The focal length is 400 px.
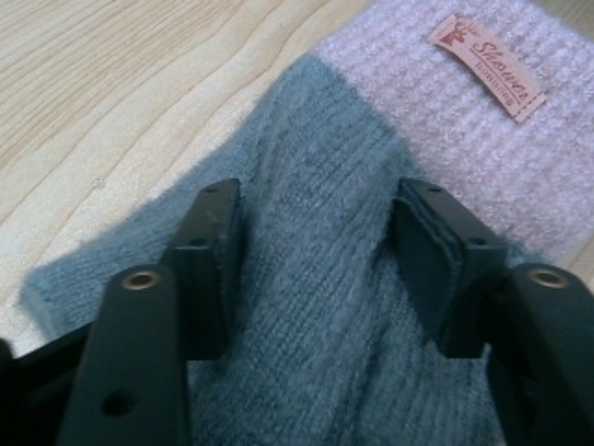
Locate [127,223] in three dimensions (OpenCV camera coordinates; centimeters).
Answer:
(-4.8, 0.0, 11.4)

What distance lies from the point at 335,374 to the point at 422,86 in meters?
0.07

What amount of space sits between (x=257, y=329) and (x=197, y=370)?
0.048 feet

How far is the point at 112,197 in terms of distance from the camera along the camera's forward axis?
121 mm

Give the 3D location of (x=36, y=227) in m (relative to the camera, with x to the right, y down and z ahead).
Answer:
(-0.076, 0.001, 0.115)

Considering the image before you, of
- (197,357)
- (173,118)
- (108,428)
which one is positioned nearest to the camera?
(108,428)

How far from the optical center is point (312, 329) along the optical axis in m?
0.08

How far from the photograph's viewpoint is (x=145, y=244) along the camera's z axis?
9.9 centimetres

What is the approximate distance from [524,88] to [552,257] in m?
0.04

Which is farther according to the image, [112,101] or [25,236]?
[112,101]

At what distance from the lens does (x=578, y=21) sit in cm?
16.9

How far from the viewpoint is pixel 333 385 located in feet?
0.27

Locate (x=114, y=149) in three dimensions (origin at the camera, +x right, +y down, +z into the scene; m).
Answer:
(-0.059, -0.024, 0.129)

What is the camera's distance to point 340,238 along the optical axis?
0.09 m

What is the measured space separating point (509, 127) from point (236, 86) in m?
0.09

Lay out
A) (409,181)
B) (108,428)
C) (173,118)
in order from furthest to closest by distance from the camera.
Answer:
1. (173,118)
2. (409,181)
3. (108,428)

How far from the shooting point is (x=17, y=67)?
0.467ft

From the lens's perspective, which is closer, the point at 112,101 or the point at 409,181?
the point at 409,181

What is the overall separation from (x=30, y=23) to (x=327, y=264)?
15.5cm

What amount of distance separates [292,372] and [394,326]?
2.5cm

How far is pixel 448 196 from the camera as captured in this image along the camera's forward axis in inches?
3.58

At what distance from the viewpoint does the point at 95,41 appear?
151mm

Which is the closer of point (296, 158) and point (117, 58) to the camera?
point (296, 158)
